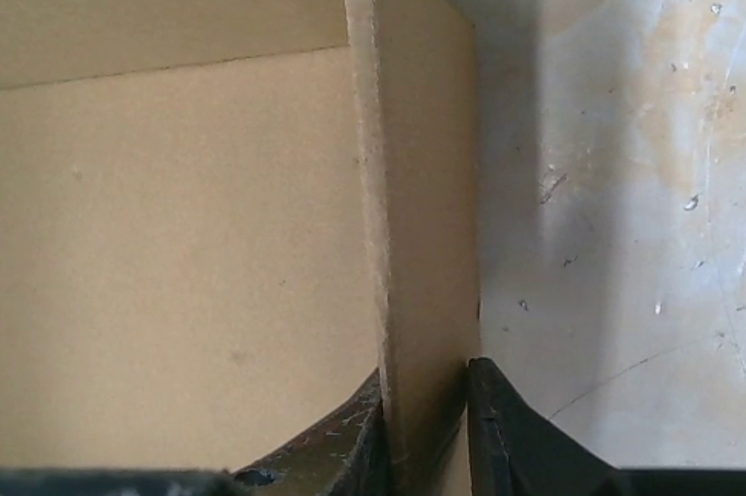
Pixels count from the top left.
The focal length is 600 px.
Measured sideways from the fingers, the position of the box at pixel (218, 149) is 71 millimetres left.
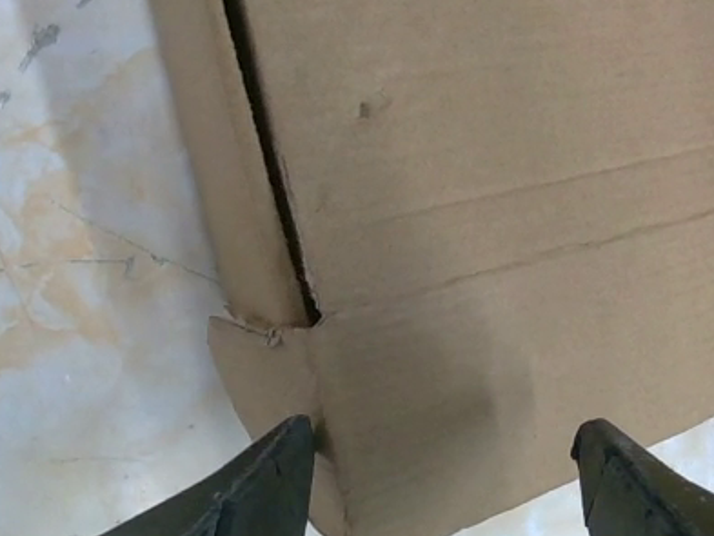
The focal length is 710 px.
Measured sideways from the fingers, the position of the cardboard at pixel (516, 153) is 13 millimetres right.
